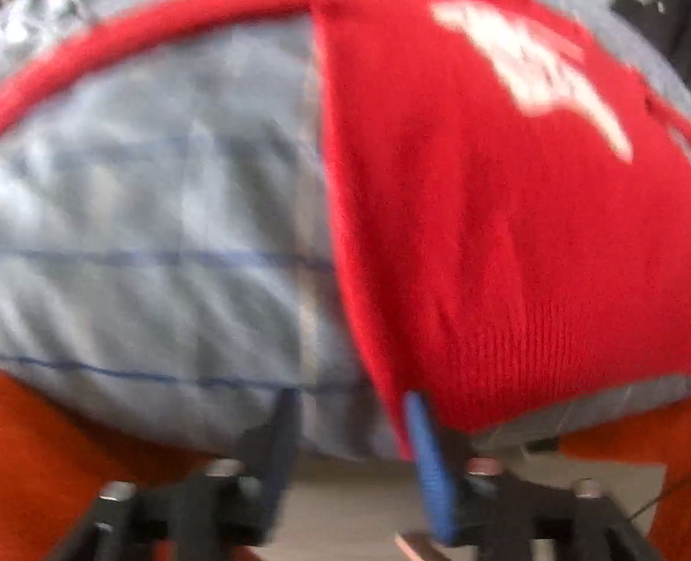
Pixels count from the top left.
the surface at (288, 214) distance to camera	144 mm.
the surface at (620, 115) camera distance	210 mm.
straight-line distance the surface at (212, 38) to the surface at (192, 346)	199 mm.
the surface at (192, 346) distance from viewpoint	130 mm.
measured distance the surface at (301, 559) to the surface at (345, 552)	81 mm.
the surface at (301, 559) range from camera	492 mm.
